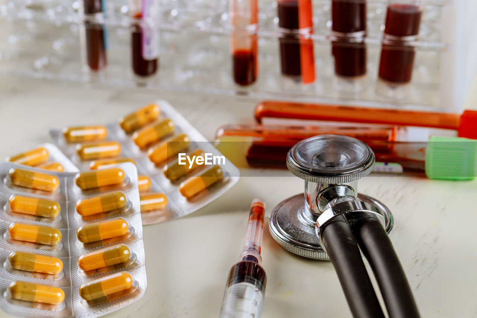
How wide is the yellow capsule at (36, 292) from the gripper's point of view (cm)?

It measures about 0.6 centimetres.

How wide is the stethoscope chest piece at (324, 192) from the gripper's point of view (cm)?

It measures about 4.4 centimetres.

How wide is the blister pack of capsules at (154, 158) from the gripper's point of view (cm)?

It measures about 4.9 centimetres.

Is the blister pack of capsules at (154, 158) or the stethoscope chest piece at (324, 192) the nearer one?

The closer one is the stethoscope chest piece.

how long is the yellow capsule at (36, 292)
Use cm.

It comes to about 1.8 centimetres.

What distance is the yellow capsule at (36, 292) from the camera at (cm)?

It's roughly 25.0 centimetres from the lens.

